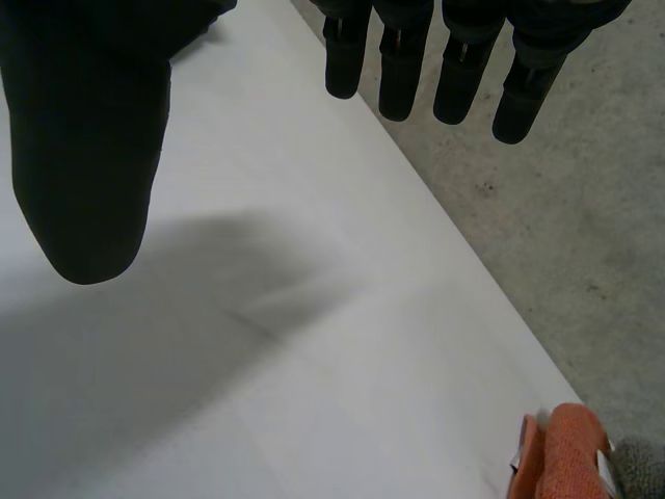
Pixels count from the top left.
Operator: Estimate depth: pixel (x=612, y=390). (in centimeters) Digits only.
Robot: 57.4
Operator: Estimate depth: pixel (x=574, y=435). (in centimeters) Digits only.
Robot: 33.0
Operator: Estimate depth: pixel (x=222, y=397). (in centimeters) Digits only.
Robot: 19.2
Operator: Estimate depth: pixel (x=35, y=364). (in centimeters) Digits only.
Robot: 15.0
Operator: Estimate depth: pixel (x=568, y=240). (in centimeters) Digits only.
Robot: 56.7
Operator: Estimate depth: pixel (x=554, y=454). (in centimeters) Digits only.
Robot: 30.5
